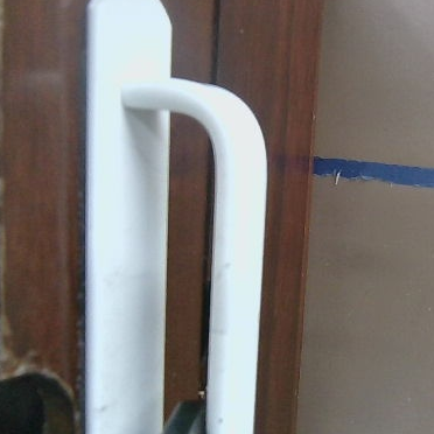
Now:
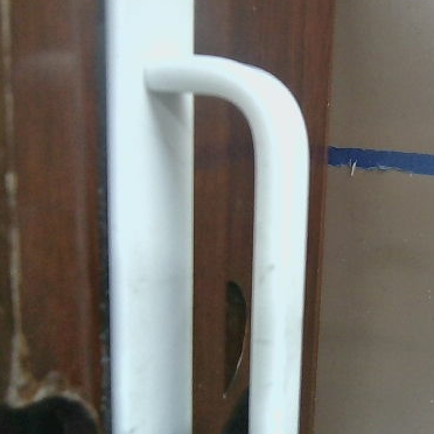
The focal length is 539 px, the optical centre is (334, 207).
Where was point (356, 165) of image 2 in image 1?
[340, 174]
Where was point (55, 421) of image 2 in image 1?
moved
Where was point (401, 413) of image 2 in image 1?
[380, 411]
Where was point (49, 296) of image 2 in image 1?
moved
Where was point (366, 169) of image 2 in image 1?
[350, 179]
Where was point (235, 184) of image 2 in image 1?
hidden
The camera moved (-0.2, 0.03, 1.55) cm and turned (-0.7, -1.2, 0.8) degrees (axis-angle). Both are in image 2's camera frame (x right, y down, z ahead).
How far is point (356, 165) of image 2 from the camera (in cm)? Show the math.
Same point in image 1: (340, 174)
Lens distortion: small
Corrected for the turn = (340, 174) rotated by (0.7, 1.2, -0.8) degrees = (351, 167)
Disparity in x = 351 - 356 = -5 px, too small to triangulate
Depth ~ 26.6 cm
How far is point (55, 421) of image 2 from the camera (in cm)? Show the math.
Same point in image 1: it moved, so can't triangulate
Depth ~ 11.3 cm
